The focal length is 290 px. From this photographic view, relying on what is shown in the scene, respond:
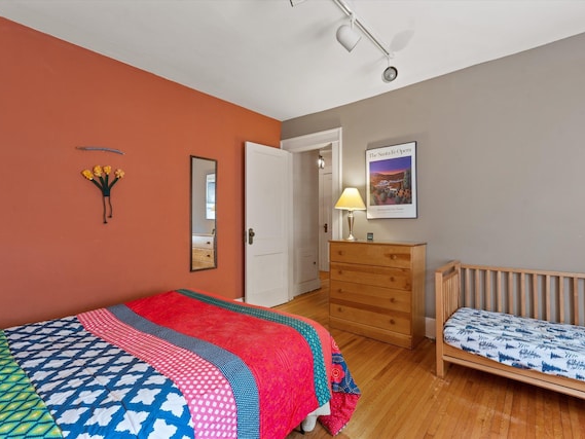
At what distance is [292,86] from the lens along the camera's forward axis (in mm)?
3127

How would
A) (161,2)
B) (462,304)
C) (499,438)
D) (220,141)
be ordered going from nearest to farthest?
1. (499,438)
2. (161,2)
3. (462,304)
4. (220,141)

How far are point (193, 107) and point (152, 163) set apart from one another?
818 millimetres

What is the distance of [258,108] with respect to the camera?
3.75 m

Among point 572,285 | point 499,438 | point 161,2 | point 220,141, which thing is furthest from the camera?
point 220,141

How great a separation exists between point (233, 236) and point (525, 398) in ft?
9.73

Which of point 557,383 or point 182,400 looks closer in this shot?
point 182,400

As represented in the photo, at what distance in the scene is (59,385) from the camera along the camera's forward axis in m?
1.06

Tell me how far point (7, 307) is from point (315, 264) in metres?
3.67

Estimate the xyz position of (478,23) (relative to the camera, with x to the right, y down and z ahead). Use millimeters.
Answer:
(1355, -1431, 2115)

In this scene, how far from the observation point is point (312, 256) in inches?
187

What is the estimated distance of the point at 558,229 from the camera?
2296mm

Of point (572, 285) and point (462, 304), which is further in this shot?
point (462, 304)

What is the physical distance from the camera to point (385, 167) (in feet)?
10.5

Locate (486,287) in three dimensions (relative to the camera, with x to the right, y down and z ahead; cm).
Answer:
(171, 60, 256)

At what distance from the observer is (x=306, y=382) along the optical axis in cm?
140

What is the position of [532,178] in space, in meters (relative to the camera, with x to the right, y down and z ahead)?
(1.98, -0.34, 2.40)

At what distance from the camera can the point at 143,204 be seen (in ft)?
9.00

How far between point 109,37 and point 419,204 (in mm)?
3106

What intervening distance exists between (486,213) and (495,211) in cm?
6

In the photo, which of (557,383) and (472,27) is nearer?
(557,383)

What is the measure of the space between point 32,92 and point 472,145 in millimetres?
3636

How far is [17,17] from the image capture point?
2039 millimetres
